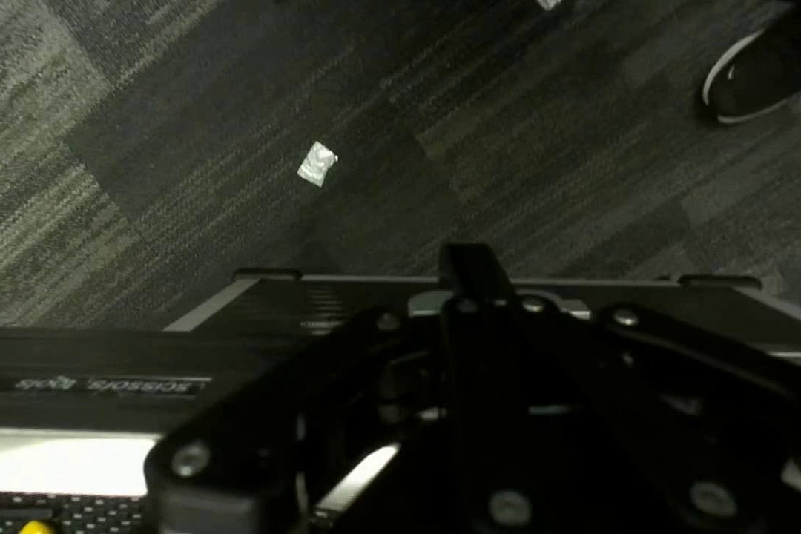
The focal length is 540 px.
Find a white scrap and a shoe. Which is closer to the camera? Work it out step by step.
White scrap: pixel (317, 163), depth ≈ 97.9 cm
Shoe: pixel (753, 77), depth ≈ 86.2 cm
Depths: 86.2 < 97.9
Closer: shoe
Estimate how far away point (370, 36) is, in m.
0.924
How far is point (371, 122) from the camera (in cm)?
95.5
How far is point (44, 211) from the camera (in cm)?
104.7
